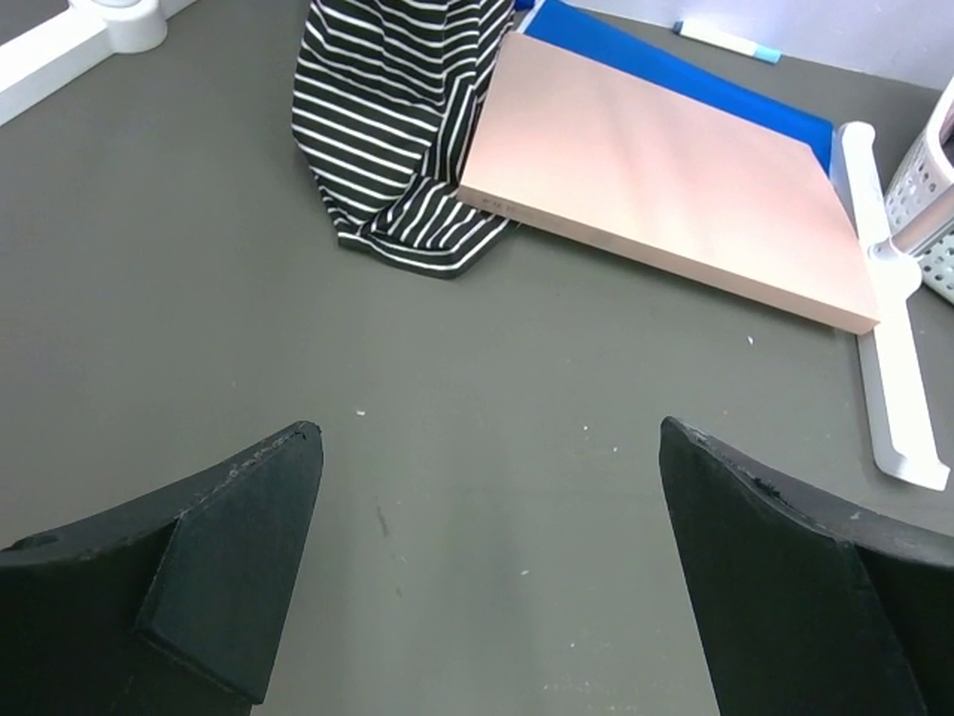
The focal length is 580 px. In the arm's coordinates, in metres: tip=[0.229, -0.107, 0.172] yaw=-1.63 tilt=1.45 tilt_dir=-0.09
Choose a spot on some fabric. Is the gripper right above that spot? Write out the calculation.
Fabric: at (392, 73)
Going straight down, the gripper lands at: (410, 575)
Error right in the image ≈ -0.040 m
Error up in the image ≈ 0.239 m
Image right, in the arm's axes = (cos(yaw), sin(yaw)) = (cos(-1.63), sin(-1.63)) = (-0.059, -0.998)
Image up, in the arm's axes = (-sin(yaw), cos(yaw)) = (0.998, -0.059)
Move = error right * image right + error up * image up = -0.040 * (-0.059, -0.998) + 0.239 * (0.998, -0.059) = (0.241, 0.026) m
Target = tip + move = (0.229, -0.107) + (0.241, 0.026) = (0.470, -0.081) m
Distance to move = sqrt(0.241^2 + 0.026^2) = 0.242 m
Lined up (within 0.02 m)? 0.242 >= 0.02, so no
